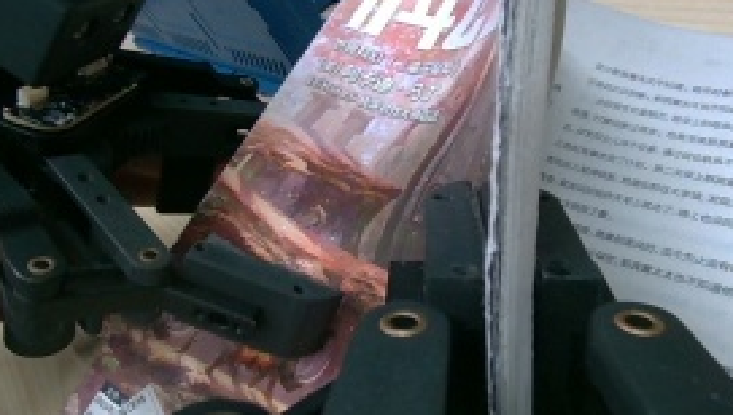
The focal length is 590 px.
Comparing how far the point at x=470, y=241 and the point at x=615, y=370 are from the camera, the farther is the point at x=470, y=241.
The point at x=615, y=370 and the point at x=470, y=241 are 1.3 inches apart.
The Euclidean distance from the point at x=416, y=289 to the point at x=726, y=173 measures 5.0 inches.
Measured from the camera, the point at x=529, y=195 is 2.8 inches away.
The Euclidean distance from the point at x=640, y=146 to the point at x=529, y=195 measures 5.3 inches.
